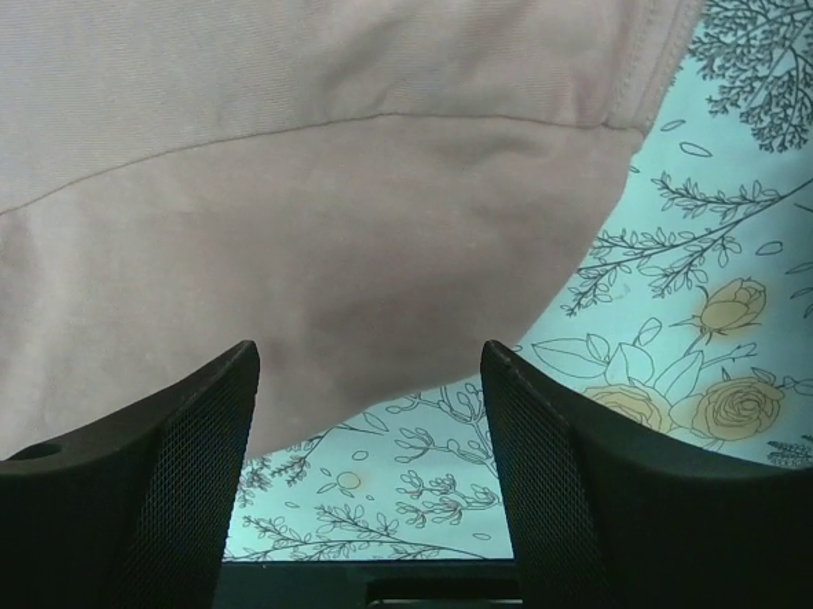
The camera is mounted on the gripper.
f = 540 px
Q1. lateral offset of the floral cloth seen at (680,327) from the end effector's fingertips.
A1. The sideways correction needed to align the end effector with the floral cloth is 3.8 inches right.

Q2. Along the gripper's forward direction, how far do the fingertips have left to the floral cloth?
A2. The approach depth from the fingertips to the floral cloth is about 0.7 inches.

